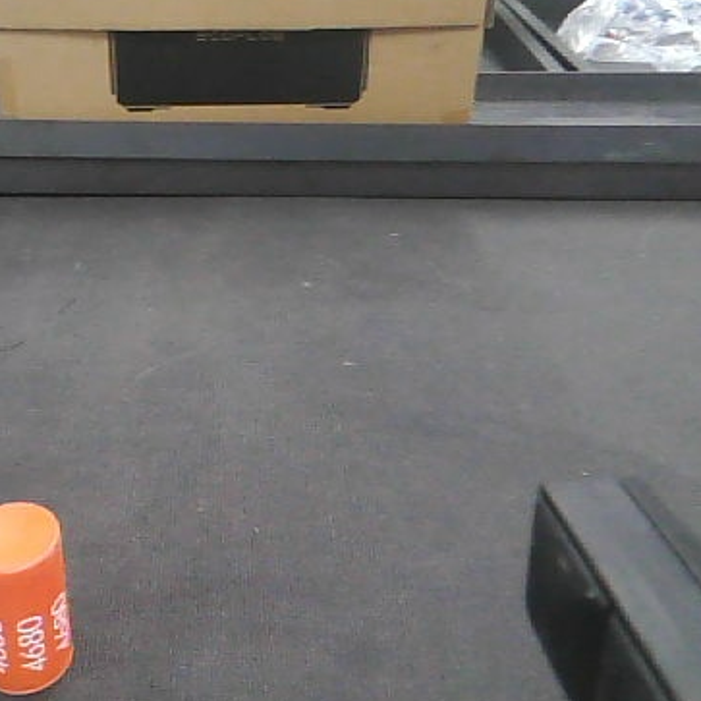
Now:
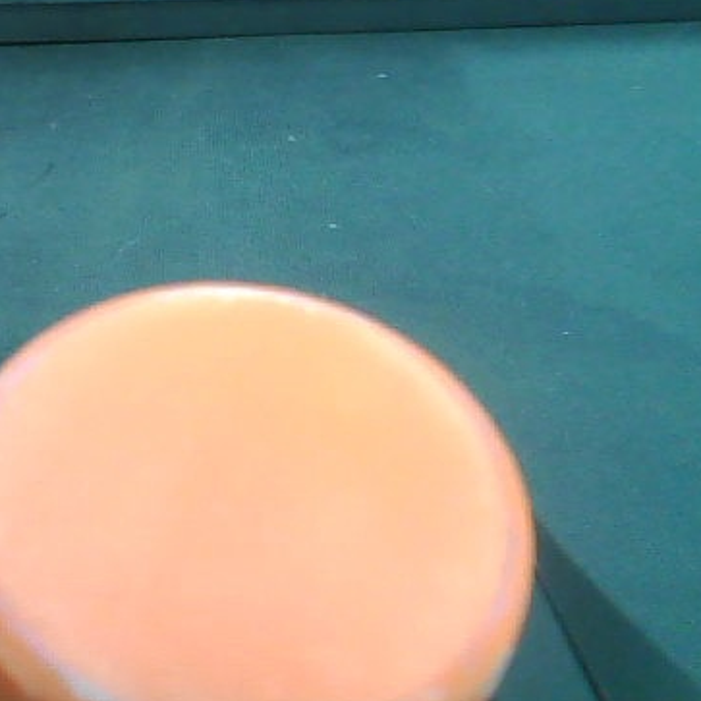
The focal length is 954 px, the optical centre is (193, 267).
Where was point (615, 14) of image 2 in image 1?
[616, 190]
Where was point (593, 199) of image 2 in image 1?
[605, 351]
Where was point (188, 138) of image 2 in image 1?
[207, 280]
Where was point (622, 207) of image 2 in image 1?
[634, 360]
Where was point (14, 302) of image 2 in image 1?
[29, 421]
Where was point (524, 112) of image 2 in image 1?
[533, 272]
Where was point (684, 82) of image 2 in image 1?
[687, 252]
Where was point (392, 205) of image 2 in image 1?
[406, 348]
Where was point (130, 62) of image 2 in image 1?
[153, 214]
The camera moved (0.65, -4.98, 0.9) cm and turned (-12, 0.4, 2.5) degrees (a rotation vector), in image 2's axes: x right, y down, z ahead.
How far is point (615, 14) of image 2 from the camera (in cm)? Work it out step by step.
Same point in image 1: (616, 190)
Lens distortion: small
Without the rotation = (616, 190) rotated by (12, -0.4, -2.5) degrees = (617, -36)
Parallax in y = -36 - 14 = -50 px
Pixels from centre = -36 - 267 = -303 px
Depth = (focal length * move down - pixels from centre * move ahead) / parallax = (954 * (-4.98) - (-303) * 0.9) / (-50) = (-4750.92 - (-272.7)) / (-50) = -4478.22 / (-50) = 89.6 cm
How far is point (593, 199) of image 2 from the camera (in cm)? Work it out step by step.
Same point in image 1: (605, 351)
Lens distortion: small
Without the rotation = (605, 351) rotated by (12, -0.4, -2.5) degrees = (598, 132)
Parallax in y = 132 - 199 = -67 px
Pixels from centre = 132 - 267 = -135 px
Depth = (focal length * move down - pixels from centre * move ahead) / parallax = (954 * (-4.98) - (-135) * 0.9) / (-67) = (-4750.92 - (-121.5)) / (-67) = -4629.42 / (-67) = 69.1 cm
